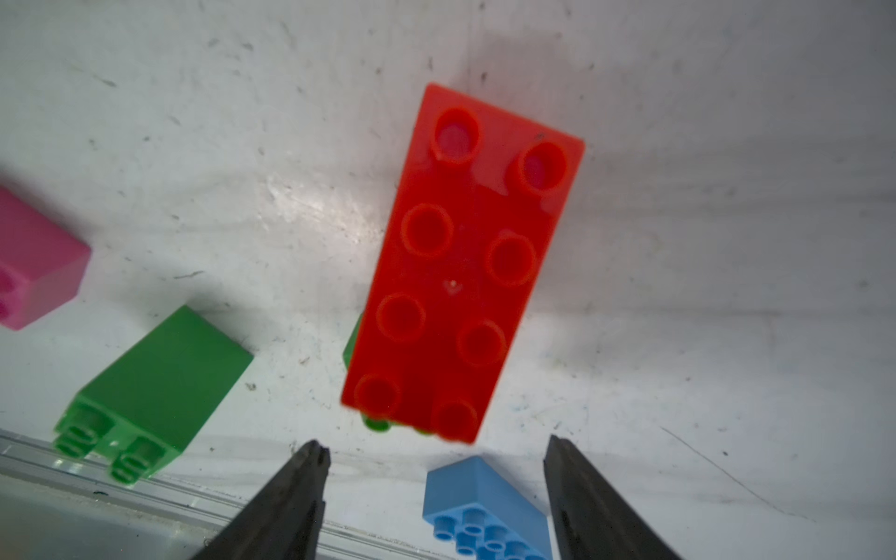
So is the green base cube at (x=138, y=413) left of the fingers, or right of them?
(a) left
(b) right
(a) left
